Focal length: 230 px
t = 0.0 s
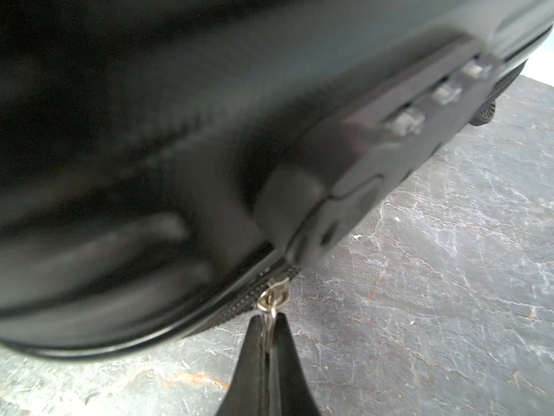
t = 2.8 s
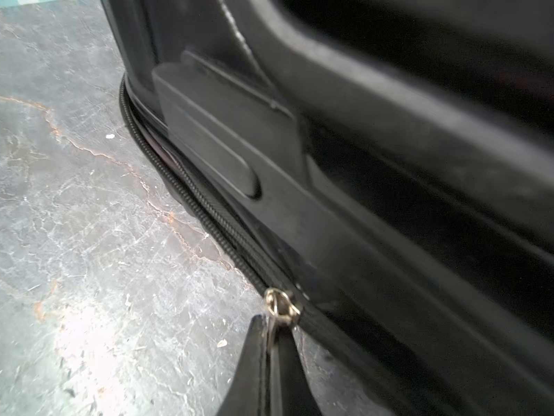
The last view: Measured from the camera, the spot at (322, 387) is 0.161 m away.
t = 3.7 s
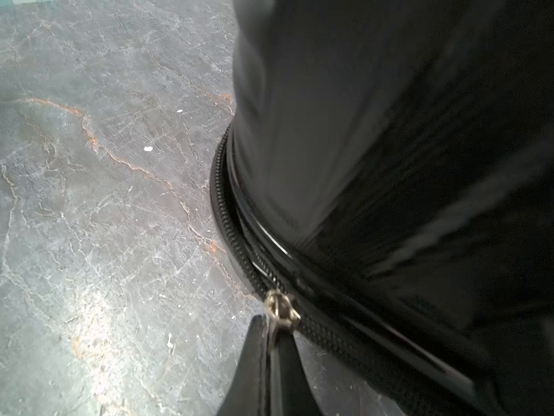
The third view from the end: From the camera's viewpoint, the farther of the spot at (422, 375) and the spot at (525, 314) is the spot at (525, 314).
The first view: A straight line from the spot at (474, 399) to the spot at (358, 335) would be 0.085 m long.
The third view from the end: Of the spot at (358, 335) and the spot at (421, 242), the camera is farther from the spot at (421, 242).
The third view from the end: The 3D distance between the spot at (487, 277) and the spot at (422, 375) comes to 0.107 m.
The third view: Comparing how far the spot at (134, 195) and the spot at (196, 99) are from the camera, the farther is the spot at (196, 99).
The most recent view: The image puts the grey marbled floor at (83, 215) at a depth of 0.191 m.
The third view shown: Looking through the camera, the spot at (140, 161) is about 0.225 m away.
